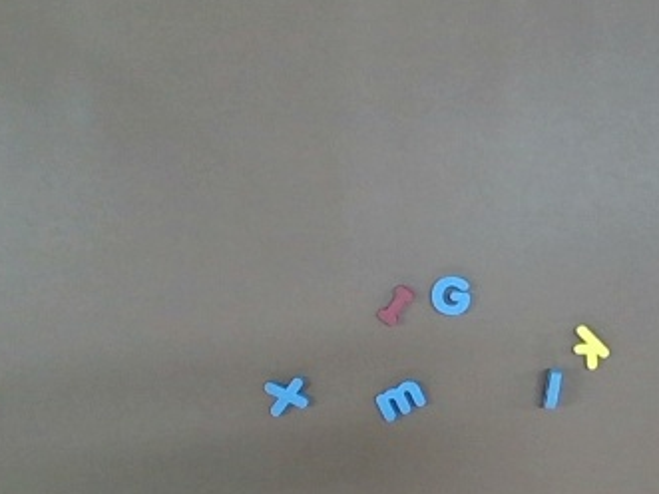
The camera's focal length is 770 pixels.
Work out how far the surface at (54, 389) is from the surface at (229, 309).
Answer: about 165 millimeters
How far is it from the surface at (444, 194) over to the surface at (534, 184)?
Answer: about 75 millimeters
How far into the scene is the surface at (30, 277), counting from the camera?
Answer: about 697 millimeters
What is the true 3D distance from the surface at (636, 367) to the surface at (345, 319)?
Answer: about 248 millimeters
